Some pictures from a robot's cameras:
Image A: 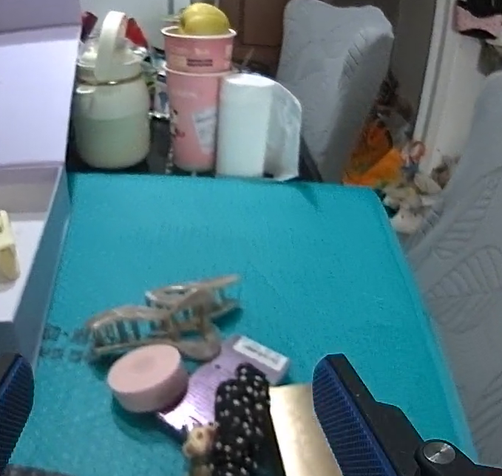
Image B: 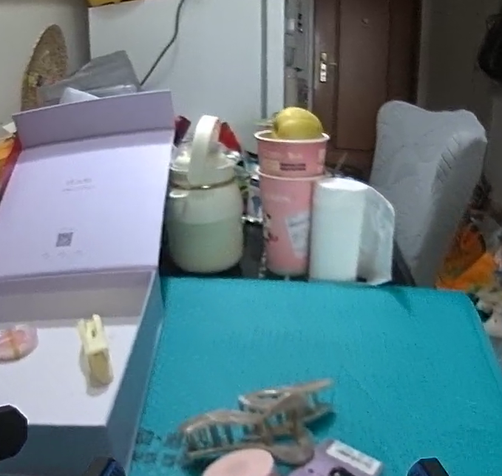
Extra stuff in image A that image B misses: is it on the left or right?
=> right
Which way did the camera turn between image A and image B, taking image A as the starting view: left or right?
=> left
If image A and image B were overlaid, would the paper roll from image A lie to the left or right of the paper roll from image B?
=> left
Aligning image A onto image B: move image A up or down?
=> down
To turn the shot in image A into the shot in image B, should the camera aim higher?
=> yes
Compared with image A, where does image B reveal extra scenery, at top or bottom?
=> top
